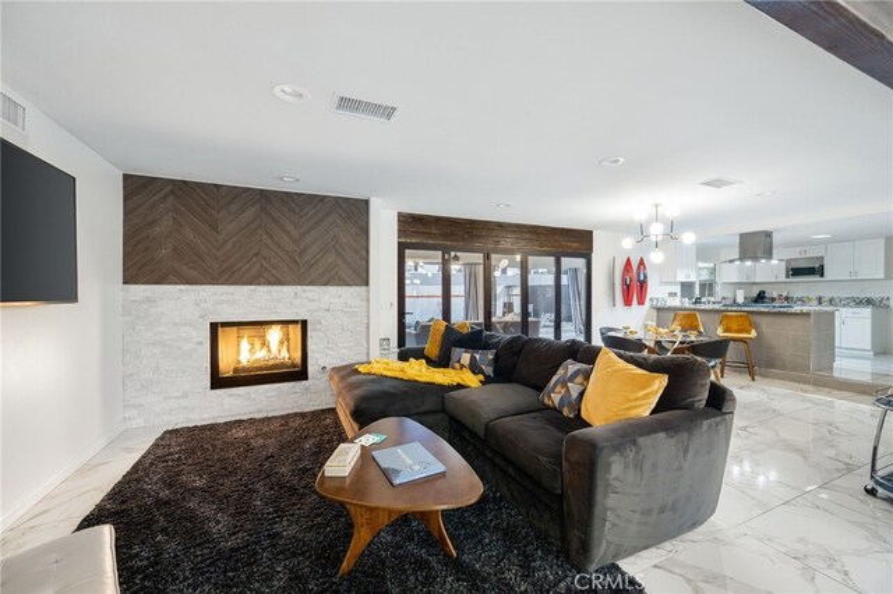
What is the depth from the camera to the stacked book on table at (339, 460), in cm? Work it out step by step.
Edge pixels: (354, 442), (331, 477)
Real size across the line of sight ≈ 20.0 cm
Apparent size = √((354 - 331)² + (477 - 442)²) = 42 px
Focal length ≈ 380 px
Depth = focal length × real size / apparent size = 380 × 20.0 / 42 = 181.0 cm
